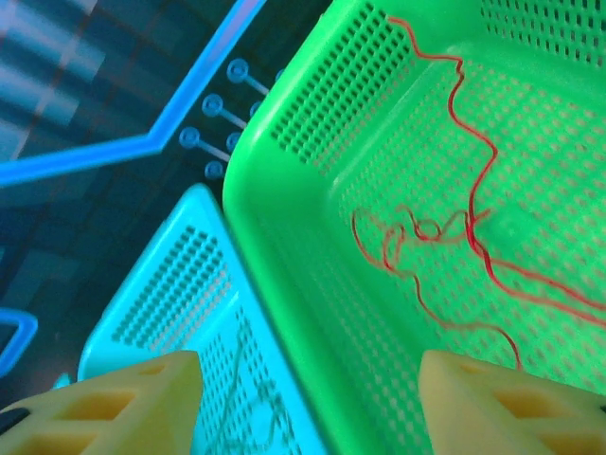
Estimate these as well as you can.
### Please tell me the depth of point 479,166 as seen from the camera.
About 270 millimeters.

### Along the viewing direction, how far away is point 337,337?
About 226 millimeters.

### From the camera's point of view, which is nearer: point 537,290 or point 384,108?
Point 537,290.

